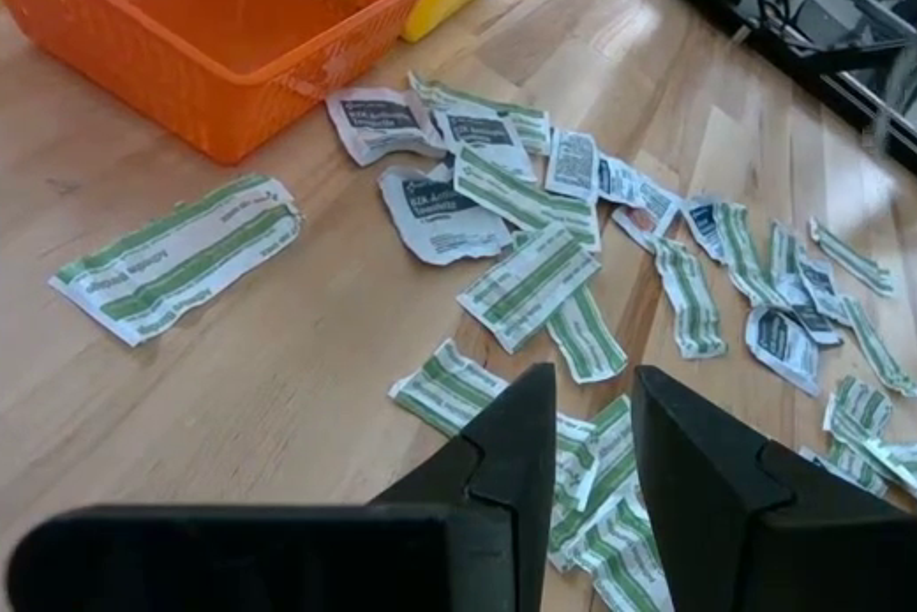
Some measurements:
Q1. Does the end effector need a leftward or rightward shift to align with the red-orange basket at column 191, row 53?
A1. Left

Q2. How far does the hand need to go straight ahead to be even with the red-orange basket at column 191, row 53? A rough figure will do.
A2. 4 inches

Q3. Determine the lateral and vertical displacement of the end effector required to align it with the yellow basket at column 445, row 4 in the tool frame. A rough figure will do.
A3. Left 3 inches, then up 4 inches

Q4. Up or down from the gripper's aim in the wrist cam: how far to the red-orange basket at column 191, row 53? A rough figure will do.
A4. Up 3 inches

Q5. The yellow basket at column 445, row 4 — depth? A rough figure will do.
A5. 13 inches

